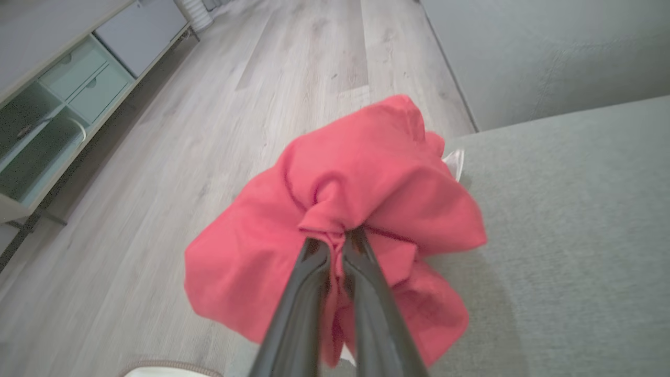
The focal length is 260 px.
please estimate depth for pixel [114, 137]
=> about 161.2 centimeters
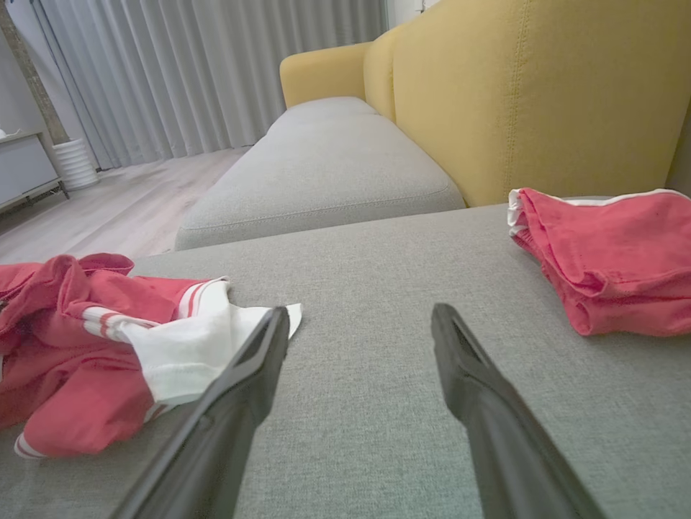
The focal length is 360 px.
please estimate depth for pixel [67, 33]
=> about 317.6 centimeters
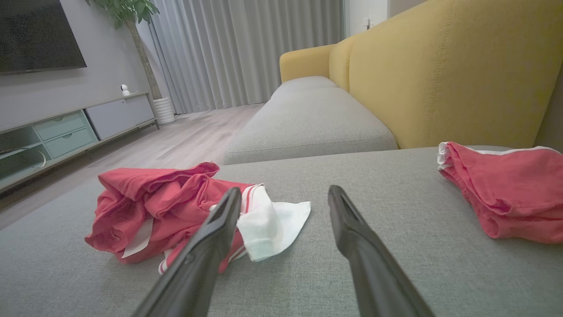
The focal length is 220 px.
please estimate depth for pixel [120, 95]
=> about 278.6 centimeters
